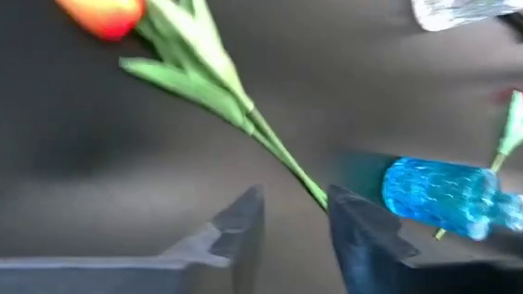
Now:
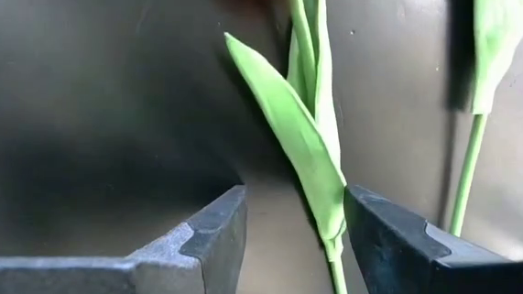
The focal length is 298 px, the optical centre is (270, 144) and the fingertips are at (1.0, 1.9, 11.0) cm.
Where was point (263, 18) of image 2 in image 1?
[130, 39]
